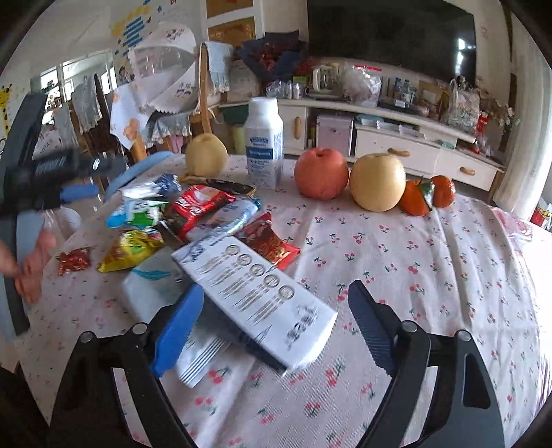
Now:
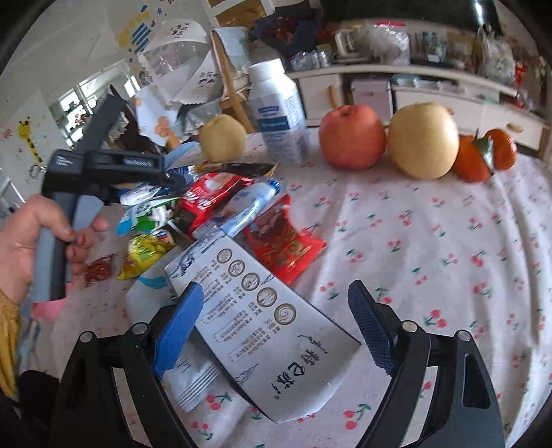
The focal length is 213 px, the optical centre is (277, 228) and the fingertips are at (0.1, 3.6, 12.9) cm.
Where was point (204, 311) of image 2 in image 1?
[218, 290]
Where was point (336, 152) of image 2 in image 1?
[308, 184]
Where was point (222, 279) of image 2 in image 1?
[232, 266]
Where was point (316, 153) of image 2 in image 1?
[289, 182]
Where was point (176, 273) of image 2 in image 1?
[186, 259]
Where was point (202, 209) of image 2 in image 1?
[194, 215]
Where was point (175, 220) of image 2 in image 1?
[167, 221]
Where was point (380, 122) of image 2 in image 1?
[345, 164]
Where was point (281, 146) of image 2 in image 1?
[261, 172]
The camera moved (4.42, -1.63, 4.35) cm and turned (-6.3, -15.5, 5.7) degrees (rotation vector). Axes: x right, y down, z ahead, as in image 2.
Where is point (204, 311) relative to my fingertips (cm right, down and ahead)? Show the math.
Same point in image 1: (218, 290)
Lens distortion: large, but it mostly cancels out here
Without the rotation = (218, 290) rotated by (6.3, 15.5, -5.7) degrees = (283, 266)
Shift in x = 283 − 204 = 79 px
Pixels from centre = 283 − 277 = 6 px
Depth = (focal length × move right − pixels from centre × move ahead) / shift = (213 × 4.42 − 6 × 4.35) / 79 = (941.46 − 26.1) / 79 = 915.36 / 79 = 11.6 cm
Right of the camera ≈ -4.4 cm
Down from the camera ≈ 5.0 cm
Offset = (right, down, depth) − fingertips = (-4.4, 5.0, 11.6) − (0.1, 3.6, 12.9) = (-4.5, 1.4, -1.3) cm
Between the fingers? maybe
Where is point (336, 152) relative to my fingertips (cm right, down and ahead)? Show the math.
Same point in image 1: (308, 184)
Lens distortion: too large to triangulate
Estimated depth ≈ 20.6 cm
Right of the camera ≈ 6.1 cm
Down from the camera ≈ -7.9 cm
Offset = (right, down, depth) − fingertips = (6.1, -7.9, 20.6) − (0.1, 3.6, 12.9) = (6.0, -11.5, 7.7) cm
Between the fingers? no
